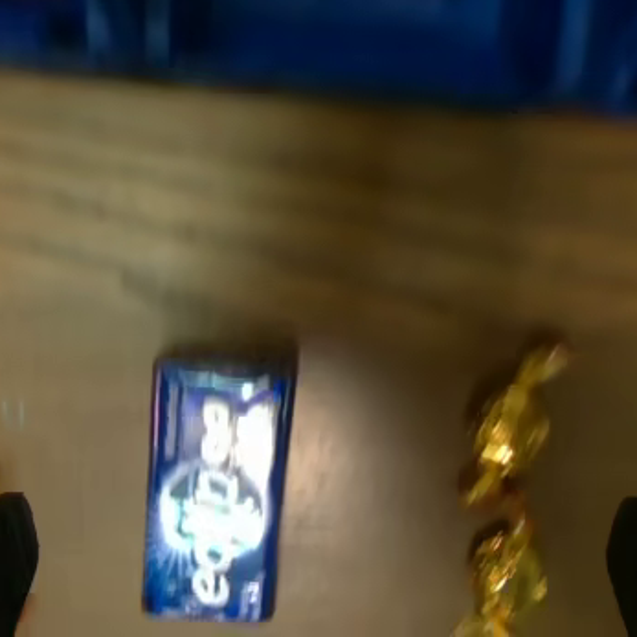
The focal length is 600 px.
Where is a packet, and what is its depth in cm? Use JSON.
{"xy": [219, 487], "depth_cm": 16.6}
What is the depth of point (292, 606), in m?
0.20
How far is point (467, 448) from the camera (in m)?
0.19
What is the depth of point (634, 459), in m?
0.20
